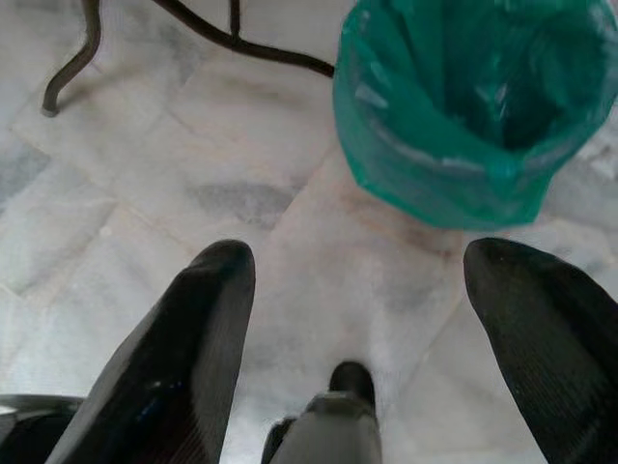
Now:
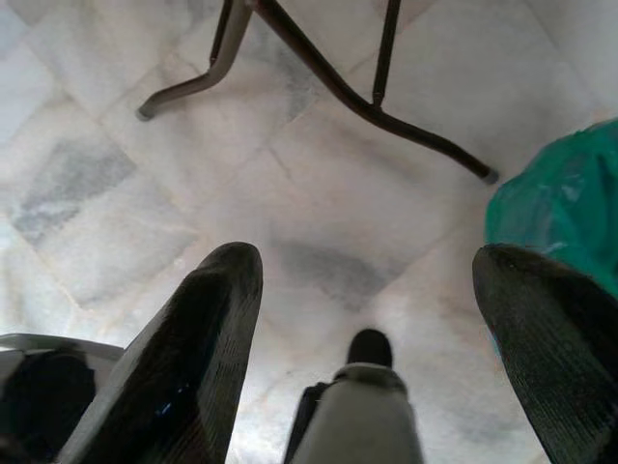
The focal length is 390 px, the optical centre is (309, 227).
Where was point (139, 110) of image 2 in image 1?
[43, 106]
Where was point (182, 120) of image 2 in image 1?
[87, 108]
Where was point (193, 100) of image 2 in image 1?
[93, 88]
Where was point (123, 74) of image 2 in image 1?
[25, 83]
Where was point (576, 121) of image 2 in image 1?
hidden
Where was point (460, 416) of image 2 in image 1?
[382, 293]
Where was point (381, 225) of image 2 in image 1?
[279, 151]
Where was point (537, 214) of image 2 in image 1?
[353, 56]
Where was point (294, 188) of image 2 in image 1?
[197, 140]
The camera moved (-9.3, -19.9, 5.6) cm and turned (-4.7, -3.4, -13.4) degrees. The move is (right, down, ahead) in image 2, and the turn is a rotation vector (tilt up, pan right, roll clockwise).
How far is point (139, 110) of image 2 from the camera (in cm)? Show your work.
In image 1: (43, 106)
Lens distortion: small
Corrected for the turn = (43, 106) rotated by (4.7, 3.4, 13.4) degrees = (105, 19)
Disparity in y = 19 - 110 = -91 px
Pixels from centre = 19 - 227 = -208 px
Depth = (focal length · move down - pixels from centre · move ahead) / disparity = (390 · (-19.9) - (-208) · 5.6) / (-91) = (-7761 - (-1164.8)) / (-91) = -6596.2 / (-91) = 72.5 cm
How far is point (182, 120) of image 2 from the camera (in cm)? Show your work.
In image 1: (87, 108)
Lens distortion: small
Corrected for the turn = (87, 108) rotated by (4.7, 3.4, 13.4) degrees = (147, 30)
Disparity in y = 30 - 120 = -90 px
Pixels from centre = 30 - 227 = -197 px
Depth = (focal length · move down - pixels from centre · move ahead) / disparity = (390 · (-19.9) - (-197) · 5.6) / (-90) = (-7761 - (-1103.2)) / (-90) = -6657.8 / (-90) = 74.0 cm
